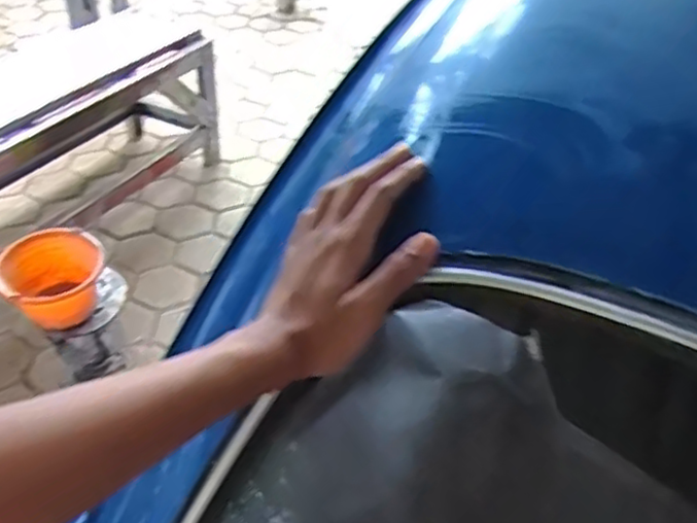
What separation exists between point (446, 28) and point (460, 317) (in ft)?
0.95

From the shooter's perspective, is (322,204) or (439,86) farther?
(439,86)

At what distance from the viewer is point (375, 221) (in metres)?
0.45

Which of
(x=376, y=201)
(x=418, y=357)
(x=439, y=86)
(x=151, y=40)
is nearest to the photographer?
(x=376, y=201)

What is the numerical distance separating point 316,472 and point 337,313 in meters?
0.32

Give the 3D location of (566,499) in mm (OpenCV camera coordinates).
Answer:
(212, 232, 688)

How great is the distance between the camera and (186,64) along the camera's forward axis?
2.27 m

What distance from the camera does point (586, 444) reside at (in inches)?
26.79

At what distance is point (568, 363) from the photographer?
710 millimetres

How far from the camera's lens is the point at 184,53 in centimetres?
225.6

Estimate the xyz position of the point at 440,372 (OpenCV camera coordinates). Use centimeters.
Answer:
(8.7, 10.6, 67.2)

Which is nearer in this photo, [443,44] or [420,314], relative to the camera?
[443,44]

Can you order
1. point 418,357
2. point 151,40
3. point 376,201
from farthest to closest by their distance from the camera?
point 151,40, point 418,357, point 376,201

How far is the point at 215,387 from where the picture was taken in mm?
371

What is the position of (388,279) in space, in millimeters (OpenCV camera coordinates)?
(24, 11, 420)

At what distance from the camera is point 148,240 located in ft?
7.48

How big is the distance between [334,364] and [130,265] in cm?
191.5

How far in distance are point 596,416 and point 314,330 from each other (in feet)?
1.28

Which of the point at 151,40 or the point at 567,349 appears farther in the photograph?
the point at 151,40

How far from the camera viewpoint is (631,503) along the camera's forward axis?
67.6 cm

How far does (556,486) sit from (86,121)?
1773 millimetres

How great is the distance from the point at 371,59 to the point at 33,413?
44.8 cm

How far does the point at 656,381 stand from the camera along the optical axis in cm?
67.8
